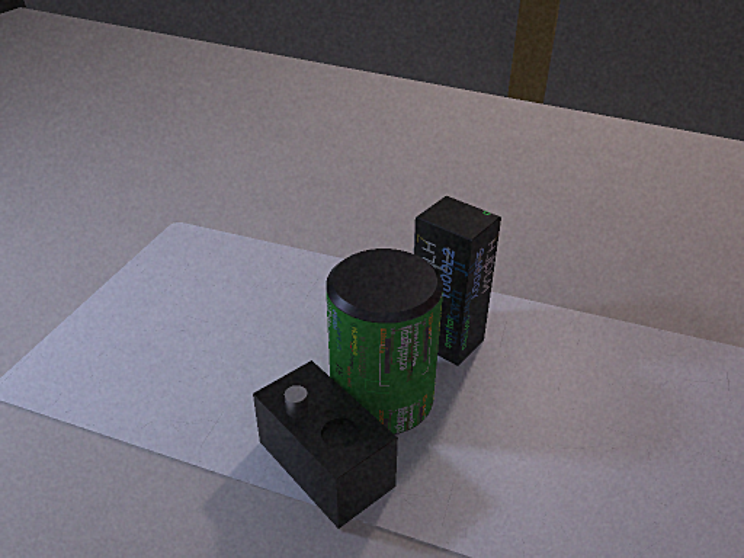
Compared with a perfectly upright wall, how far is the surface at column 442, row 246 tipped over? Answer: 0 deg.
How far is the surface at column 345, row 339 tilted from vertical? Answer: 0 deg.
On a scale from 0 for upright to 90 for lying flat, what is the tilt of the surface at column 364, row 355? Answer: 0 deg.
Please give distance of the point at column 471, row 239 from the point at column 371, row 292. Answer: 8.3 cm.
